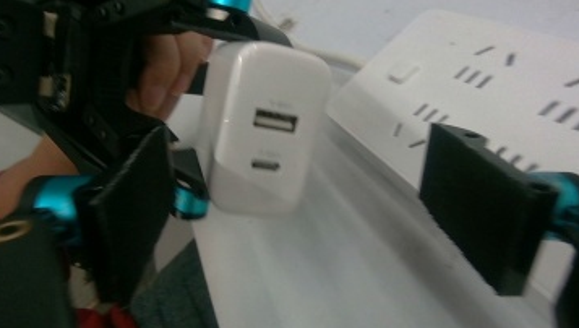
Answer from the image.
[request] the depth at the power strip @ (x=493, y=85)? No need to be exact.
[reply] roughly 16 cm
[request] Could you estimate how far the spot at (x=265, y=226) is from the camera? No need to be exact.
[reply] roughly 23 cm
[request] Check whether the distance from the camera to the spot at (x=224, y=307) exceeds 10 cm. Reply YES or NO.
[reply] YES
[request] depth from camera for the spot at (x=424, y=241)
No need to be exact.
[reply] roughly 17 cm
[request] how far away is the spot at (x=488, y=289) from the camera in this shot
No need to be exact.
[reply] roughly 14 cm
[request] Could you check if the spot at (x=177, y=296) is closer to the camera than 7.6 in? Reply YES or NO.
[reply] NO
